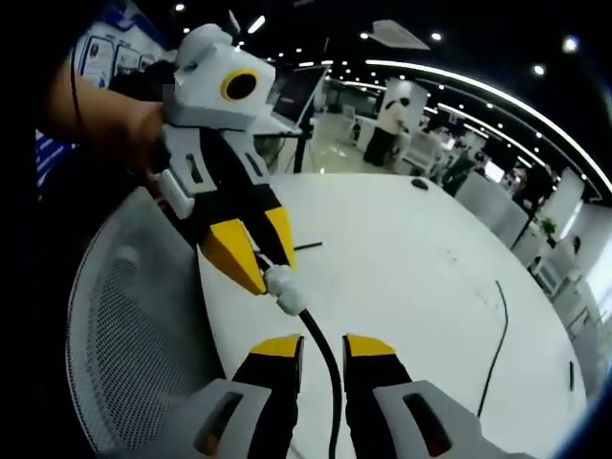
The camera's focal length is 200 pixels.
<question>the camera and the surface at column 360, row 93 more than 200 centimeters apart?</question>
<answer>yes</answer>
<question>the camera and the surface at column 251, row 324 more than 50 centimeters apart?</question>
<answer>no</answer>
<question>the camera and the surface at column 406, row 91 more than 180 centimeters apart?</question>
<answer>yes</answer>
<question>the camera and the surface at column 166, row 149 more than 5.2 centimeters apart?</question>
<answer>yes</answer>
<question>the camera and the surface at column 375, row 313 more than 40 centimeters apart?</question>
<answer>no</answer>
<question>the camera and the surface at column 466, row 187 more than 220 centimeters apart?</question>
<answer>no</answer>
